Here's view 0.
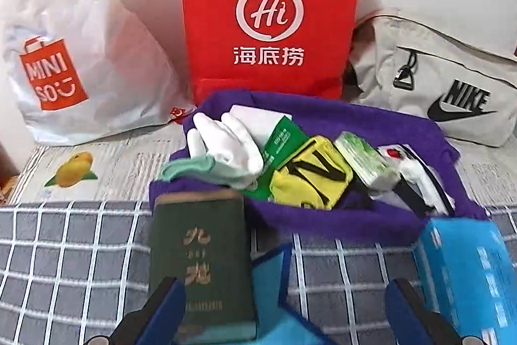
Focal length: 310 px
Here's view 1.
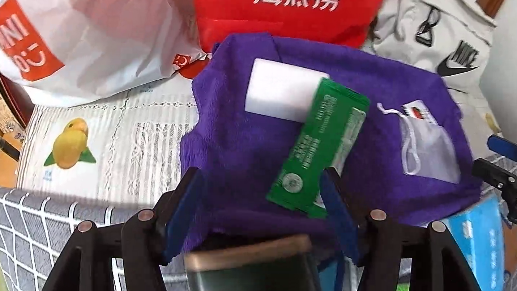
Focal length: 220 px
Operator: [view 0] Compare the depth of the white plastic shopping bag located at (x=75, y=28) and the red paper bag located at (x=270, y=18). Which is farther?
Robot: the red paper bag
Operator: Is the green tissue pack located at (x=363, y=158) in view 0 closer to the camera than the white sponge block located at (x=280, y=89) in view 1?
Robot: no
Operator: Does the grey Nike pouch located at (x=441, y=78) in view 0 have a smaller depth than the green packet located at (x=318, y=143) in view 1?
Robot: no
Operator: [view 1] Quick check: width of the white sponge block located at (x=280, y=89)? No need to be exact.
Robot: 6 cm
